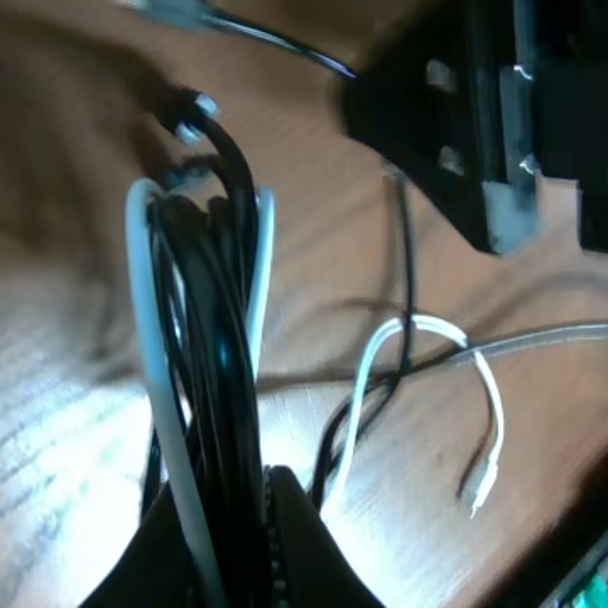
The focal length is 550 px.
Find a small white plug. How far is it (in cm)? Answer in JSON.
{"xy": [478, 483], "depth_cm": 27.1}
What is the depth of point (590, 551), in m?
0.281
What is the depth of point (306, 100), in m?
0.210
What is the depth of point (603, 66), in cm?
10.2
